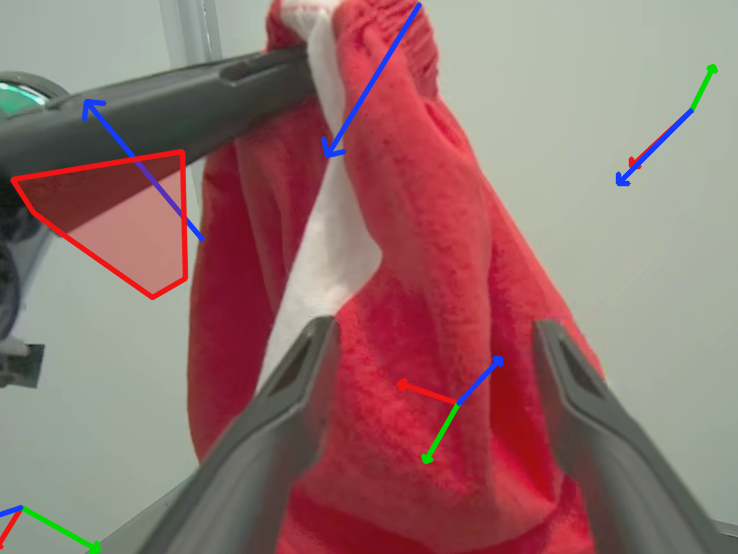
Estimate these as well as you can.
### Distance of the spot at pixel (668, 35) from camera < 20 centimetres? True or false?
False.

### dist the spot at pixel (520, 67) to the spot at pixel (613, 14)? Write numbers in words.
Eleven centimetres.

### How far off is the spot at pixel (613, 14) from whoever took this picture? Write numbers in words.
Fifty centimetres.

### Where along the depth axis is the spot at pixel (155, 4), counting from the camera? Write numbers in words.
Seventy centimetres.

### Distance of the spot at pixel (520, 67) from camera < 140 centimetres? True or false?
True.

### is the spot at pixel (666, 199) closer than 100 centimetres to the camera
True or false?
True.

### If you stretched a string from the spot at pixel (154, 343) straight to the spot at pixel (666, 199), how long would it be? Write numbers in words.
Seventy-one centimetres.

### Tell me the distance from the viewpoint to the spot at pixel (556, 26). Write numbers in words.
Fifty-four centimetres.

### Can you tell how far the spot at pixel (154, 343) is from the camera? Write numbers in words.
Seventy-three centimetres.

